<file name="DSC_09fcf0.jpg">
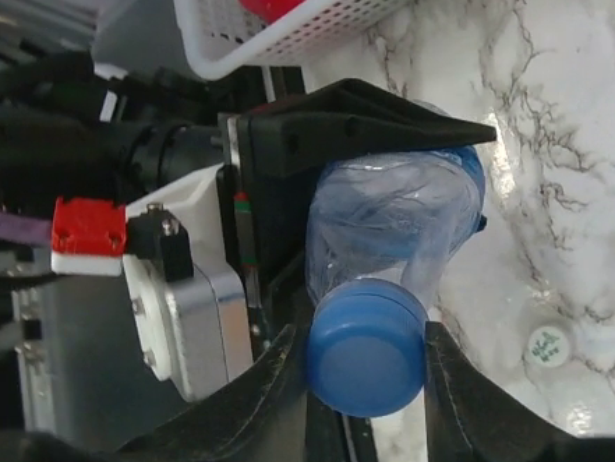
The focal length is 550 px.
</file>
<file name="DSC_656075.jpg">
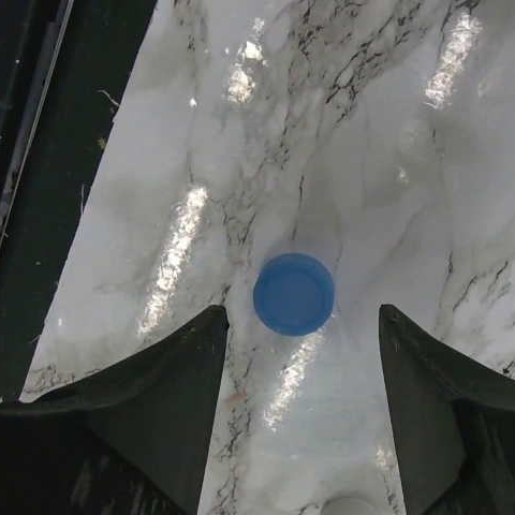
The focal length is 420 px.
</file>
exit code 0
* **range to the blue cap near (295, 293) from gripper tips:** 1.7cm
